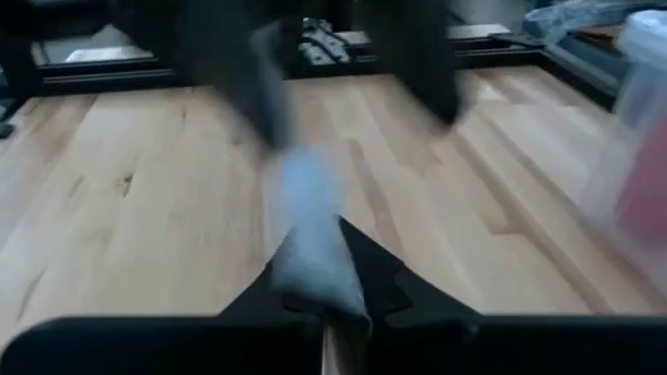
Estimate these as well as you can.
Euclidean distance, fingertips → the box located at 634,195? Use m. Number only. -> 0.31
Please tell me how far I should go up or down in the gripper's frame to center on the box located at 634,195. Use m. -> 0.07 down
